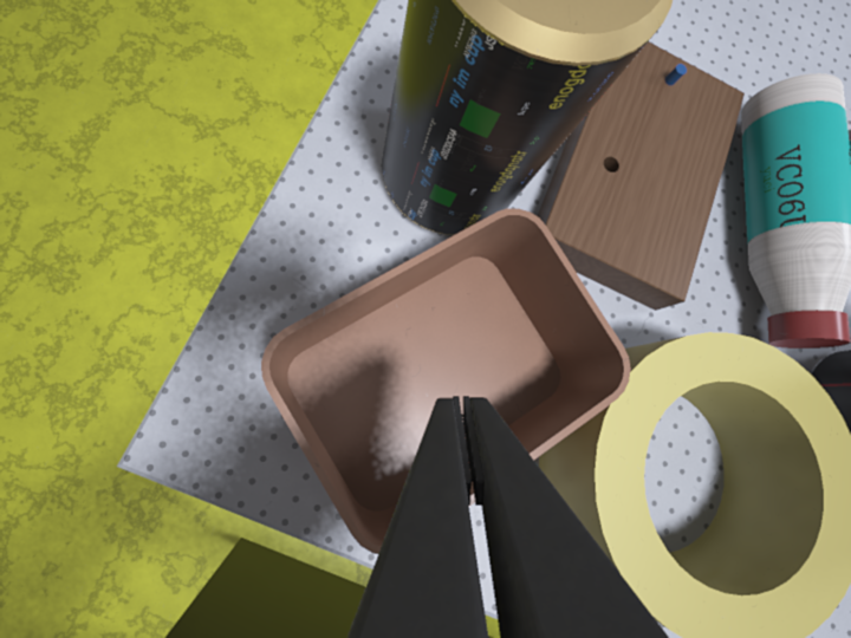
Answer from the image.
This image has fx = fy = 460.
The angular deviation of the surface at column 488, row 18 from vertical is 45 deg.
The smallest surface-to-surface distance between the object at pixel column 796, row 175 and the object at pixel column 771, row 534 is 2.5 cm.
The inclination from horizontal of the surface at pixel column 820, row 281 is 32 deg.
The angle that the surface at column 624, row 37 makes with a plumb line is 45 deg.
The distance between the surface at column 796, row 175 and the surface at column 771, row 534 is 16.3 cm.
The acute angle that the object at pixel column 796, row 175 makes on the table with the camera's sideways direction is 85 deg.
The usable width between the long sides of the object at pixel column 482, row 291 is 7.5 cm.
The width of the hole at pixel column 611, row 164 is 0.8 cm.
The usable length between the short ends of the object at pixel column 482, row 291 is 10.8 cm.
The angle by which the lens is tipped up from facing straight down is 15 deg.
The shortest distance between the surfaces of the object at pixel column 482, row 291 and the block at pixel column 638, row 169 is 1.7 cm.
